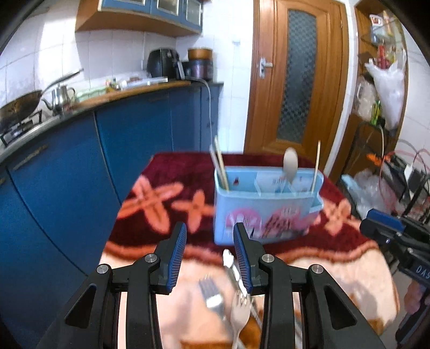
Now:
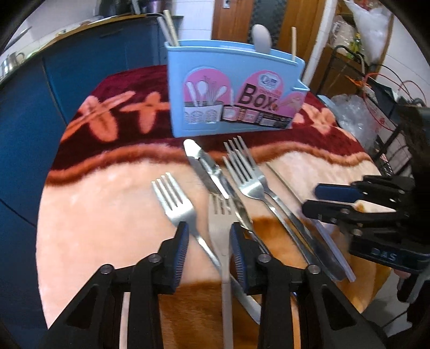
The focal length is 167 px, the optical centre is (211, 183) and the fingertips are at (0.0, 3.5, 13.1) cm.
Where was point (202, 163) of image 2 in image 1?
[233, 271]
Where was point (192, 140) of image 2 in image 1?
[229, 251]
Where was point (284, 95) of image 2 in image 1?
[301, 217]
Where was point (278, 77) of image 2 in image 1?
[296, 208]
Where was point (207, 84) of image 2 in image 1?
[244, 217]
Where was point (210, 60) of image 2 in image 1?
[247, 203]
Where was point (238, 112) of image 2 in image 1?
[264, 231]
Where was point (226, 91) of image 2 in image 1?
[257, 220]
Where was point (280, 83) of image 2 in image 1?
[298, 211]
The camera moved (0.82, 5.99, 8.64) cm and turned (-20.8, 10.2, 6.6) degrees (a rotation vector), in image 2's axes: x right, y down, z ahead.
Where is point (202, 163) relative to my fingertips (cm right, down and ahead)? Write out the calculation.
Match in image 1: (233, 271)
Lens distortion: too large to triangulate
Depth by eye ≈ 16.7 cm
Right of the camera = (x − centre x) × depth ÷ focal length = (202 − 211) × 16.7 ÷ 167 = -0.9 cm
Down from the camera = (y − centre y) × depth ÷ focal length = (163 − 183) × 16.7 ÷ 167 = -2.0 cm
Offset = (right, down, depth) − fingertips = (-0.9, -2.0, 16.7) − (0.0, 3.5, 13.1) = (-0.9, -5.5, 3.6) cm
Between the fingers? no
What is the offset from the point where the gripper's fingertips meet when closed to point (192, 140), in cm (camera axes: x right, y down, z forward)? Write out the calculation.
Match in image 1: (229, 251)
Lens distortion: too large to triangulate
Depth by eye ≈ 17.9 cm
Right of the camera ≈ -2.1 cm
Down from the camera ≈ -4.8 cm
Offset = (right, down, depth) − fingertips = (-2.1, -4.8, 17.9) − (0.0, 3.5, 13.1) = (-2.1, -8.3, 4.8) cm
Between the fingers? no
